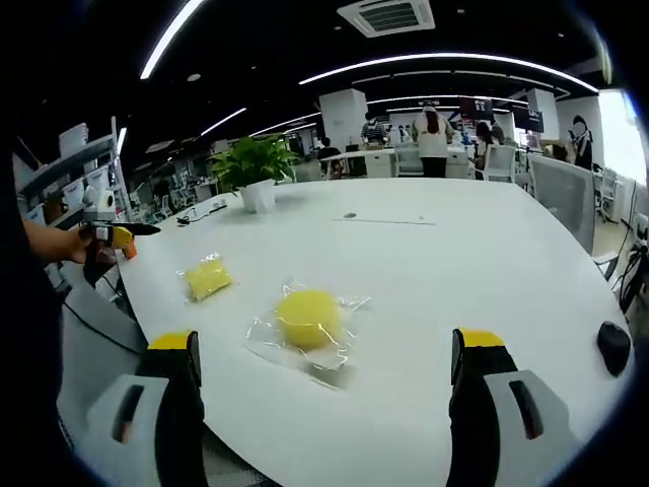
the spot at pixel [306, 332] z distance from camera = 23.8 cm
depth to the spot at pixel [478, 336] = 7.7 cm
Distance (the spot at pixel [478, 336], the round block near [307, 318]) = 20.0 cm
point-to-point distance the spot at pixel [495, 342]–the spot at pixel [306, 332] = 20.8 cm
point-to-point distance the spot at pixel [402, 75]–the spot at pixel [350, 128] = 200.5 cm
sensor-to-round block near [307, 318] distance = 24.6 cm
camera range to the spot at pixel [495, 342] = 6.9 cm
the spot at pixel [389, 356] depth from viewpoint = 21.3 cm
